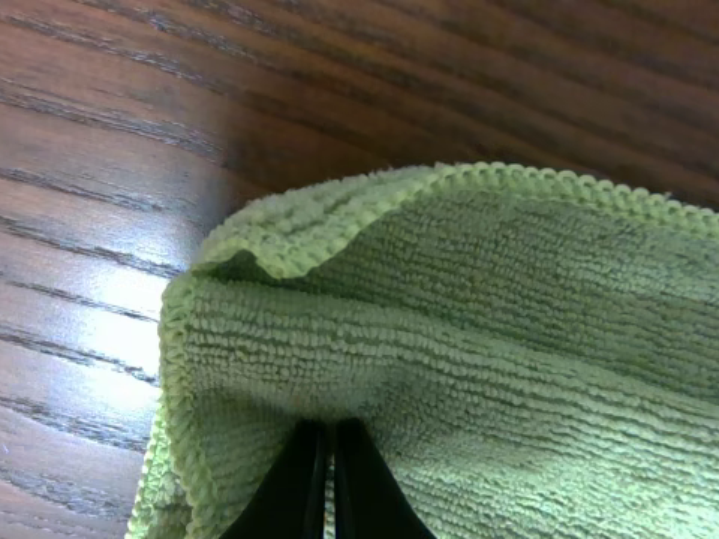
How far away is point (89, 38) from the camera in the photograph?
7.1cm

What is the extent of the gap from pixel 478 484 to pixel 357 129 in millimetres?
75

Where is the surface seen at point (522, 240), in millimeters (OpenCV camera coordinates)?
(28, -5, 87)

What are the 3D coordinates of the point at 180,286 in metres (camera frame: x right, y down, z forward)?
(-0.030, 0.003, 0.080)

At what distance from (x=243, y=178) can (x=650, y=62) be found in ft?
0.222

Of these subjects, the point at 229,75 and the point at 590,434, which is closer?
the point at 229,75

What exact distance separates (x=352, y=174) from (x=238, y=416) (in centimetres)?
4.7

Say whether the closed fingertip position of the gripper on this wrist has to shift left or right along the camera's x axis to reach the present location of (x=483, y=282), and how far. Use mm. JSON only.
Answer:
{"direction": "right", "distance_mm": 29}

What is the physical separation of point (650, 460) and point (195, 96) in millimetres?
111

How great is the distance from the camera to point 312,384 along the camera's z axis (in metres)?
0.087

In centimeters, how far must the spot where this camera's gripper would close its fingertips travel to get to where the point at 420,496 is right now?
2.5

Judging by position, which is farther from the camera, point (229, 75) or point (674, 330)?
point (674, 330)

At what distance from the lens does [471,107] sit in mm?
79

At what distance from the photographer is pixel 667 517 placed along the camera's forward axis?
0.360 ft

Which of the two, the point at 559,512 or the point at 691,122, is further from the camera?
the point at 559,512

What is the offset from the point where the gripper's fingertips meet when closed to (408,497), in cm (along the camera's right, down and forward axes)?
(1.7, 1.4, 0.7)

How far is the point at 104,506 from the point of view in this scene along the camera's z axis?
100mm

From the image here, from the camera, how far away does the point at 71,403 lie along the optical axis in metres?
0.091

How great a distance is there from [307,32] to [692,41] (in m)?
0.060

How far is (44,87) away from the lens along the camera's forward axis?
0.072m

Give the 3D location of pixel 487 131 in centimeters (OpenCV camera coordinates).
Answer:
(2.1, -2.3, 8.1)

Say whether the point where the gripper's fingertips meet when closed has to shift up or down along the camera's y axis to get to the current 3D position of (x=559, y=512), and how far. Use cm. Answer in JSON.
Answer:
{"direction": "down", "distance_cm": 1.8}

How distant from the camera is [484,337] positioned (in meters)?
0.091

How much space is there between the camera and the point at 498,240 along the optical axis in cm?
8.6

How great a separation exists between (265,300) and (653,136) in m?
0.070
